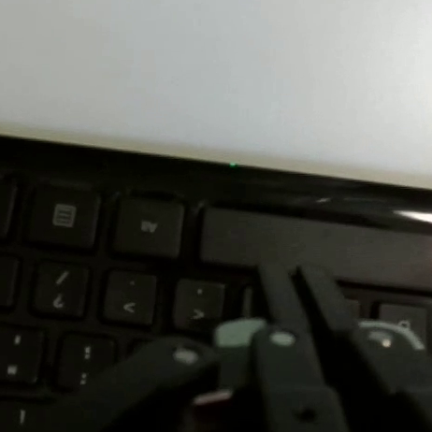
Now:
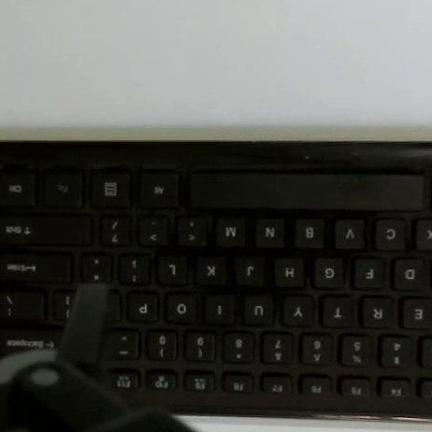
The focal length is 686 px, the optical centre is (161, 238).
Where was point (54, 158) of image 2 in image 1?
out of view
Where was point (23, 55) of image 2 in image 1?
out of view
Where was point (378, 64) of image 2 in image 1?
out of view
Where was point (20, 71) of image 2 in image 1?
out of view
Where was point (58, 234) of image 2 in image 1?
out of view
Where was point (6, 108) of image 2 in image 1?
out of view
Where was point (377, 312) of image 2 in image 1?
out of view
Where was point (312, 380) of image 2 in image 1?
out of view
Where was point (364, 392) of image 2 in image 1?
out of view
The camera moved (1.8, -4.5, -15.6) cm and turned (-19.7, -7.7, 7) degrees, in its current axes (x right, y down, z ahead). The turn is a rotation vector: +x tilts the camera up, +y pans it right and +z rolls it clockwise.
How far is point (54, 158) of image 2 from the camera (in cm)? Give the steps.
Match in image 1: out of view, so can't triangulate
Depth by eye ≈ 34.3 cm
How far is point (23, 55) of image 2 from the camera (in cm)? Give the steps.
Match in image 1: out of view, so can't triangulate
Depth by eye ≈ 35.0 cm
